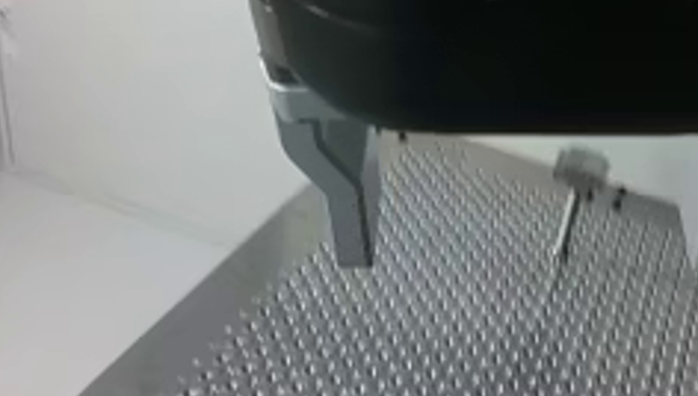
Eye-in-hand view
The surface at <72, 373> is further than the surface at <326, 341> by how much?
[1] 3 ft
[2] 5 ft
[1]
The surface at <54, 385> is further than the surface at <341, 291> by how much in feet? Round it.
3 ft
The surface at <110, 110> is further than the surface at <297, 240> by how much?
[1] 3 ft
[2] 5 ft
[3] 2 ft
[1]
